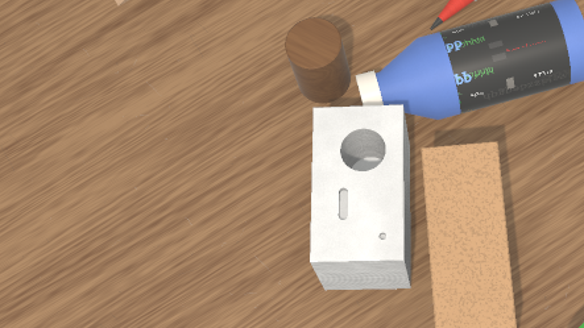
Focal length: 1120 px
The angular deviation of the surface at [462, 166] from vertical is 90 degrees.
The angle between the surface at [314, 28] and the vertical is 90 degrees.
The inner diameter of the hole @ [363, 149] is 2.9 cm.
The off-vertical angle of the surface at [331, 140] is 90 degrees.
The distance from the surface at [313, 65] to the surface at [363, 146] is 6.3 cm.
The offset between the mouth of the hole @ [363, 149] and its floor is 5.0 cm.
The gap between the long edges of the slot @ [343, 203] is 0.6 cm.
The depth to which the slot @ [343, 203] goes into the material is 0.5 cm.
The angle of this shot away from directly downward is 23 degrees.
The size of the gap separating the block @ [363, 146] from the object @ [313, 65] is 3.3 cm.
